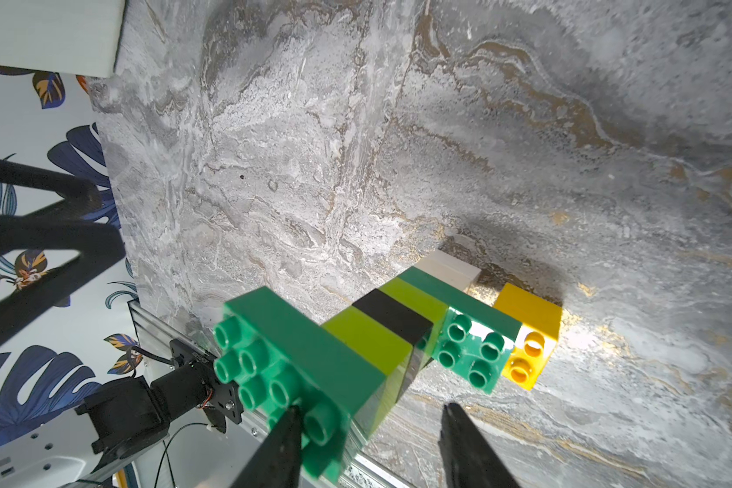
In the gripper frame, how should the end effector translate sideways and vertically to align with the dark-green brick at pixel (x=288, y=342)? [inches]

Left by 1.1 inches, then up by 1.0 inches

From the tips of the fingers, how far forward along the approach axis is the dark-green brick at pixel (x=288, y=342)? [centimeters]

0.7 centimeters

